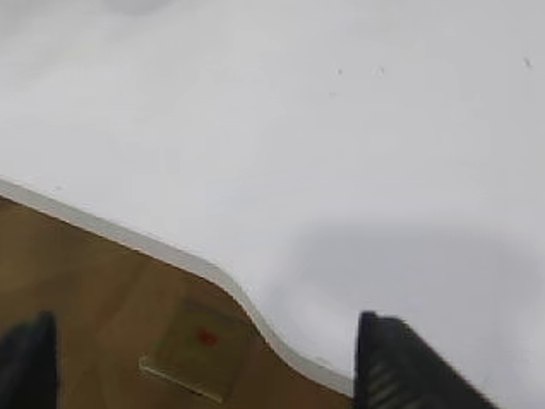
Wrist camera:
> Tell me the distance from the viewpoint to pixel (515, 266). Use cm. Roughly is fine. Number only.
38
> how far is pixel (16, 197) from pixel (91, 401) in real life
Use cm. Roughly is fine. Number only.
83
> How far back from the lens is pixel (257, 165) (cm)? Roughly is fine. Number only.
41
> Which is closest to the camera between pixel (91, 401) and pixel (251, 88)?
pixel (251, 88)
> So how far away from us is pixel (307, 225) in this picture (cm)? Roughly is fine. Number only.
39
